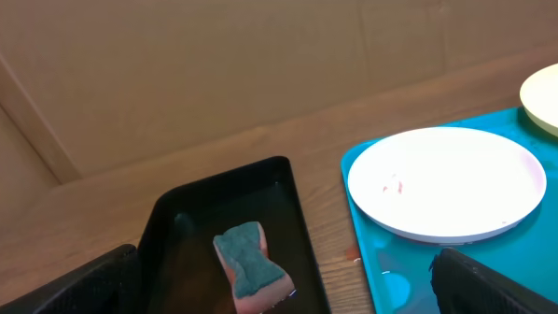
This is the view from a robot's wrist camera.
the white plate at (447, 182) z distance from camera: 12.9 inches.
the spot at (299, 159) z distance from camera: 18.7 inches.
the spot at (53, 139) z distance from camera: 25.6 inches.
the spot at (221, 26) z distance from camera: 21.5 inches.
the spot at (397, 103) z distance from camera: 21.1 inches.
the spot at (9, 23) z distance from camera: 21.4 inches.
